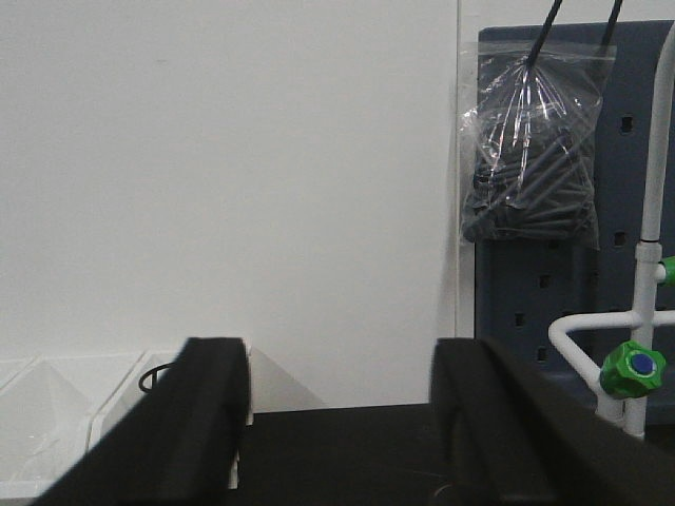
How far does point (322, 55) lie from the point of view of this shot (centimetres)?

Roughly 71.8 centimetres.

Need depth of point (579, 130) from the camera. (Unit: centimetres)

Point (579, 130) sits about 68.5 centimetres away.

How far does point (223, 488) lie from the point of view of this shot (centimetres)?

I'd say 9.0 centimetres.

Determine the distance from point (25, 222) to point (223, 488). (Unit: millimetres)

About 790 millimetres, straight-line.

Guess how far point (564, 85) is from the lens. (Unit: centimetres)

Approximately 69.1 centimetres.

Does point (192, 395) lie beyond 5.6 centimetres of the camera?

Yes

